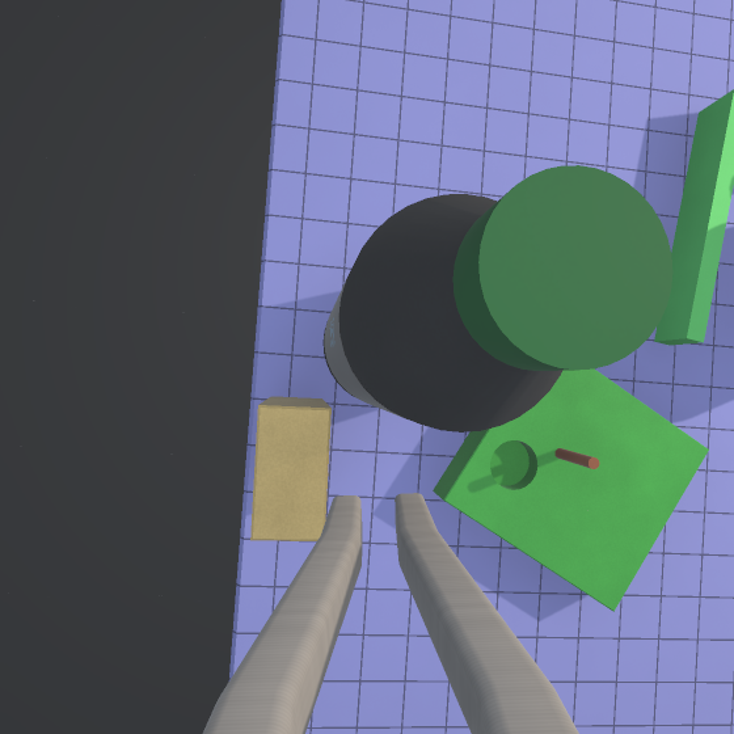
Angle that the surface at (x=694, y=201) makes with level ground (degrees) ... 90 degrees
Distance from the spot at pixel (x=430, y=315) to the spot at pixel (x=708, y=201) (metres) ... 0.23 m
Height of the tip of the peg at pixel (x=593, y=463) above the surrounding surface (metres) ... 0.03 m
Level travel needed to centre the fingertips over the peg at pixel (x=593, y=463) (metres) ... 0.10 m
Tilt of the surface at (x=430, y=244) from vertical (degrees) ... 25 degrees
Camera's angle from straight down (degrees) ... 7 degrees
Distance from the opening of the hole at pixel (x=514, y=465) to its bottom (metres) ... 0.01 m
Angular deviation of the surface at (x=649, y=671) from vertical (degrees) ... 90 degrees
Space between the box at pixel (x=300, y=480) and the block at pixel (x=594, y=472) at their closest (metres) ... 0.06 m
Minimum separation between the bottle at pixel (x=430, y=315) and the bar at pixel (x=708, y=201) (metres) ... 0.11 m
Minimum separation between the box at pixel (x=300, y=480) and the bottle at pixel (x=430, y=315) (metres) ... 0.01 m
